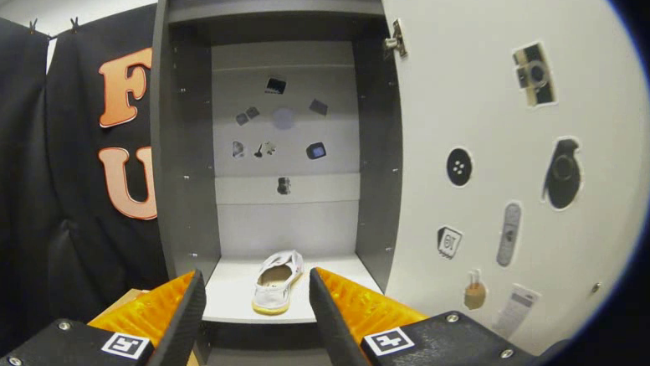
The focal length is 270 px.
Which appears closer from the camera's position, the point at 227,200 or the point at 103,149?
the point at 227,200

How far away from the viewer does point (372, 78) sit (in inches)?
19.94

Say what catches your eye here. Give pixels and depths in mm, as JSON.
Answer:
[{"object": "pale back panel", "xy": [284, 215], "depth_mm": 674}, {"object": "metal hinge", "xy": [394, 40], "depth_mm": 322}, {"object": "open shoe cabinet", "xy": [185, 182], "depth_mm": 419}]

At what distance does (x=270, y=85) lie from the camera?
63.0 centimetres

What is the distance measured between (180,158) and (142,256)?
752 mm

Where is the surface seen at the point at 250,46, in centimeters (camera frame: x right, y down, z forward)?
(-17.4, -40.1, 60.3)

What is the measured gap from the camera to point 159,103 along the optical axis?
12.11 inches

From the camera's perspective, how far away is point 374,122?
1.763ft

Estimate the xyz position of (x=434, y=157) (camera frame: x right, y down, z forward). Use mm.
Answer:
(125, -29, 291)

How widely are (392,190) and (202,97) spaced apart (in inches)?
17.26

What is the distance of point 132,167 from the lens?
2.577ft

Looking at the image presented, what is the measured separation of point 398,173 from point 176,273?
38.9cm

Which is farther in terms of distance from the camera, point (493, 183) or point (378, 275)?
point (378, 275)

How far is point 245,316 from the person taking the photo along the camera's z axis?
42.4 centimetres

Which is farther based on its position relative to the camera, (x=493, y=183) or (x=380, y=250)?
(x=380, y=250)

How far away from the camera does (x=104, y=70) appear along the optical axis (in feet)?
2.314

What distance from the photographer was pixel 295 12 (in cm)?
33.4

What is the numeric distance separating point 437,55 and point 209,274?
0.610 metres
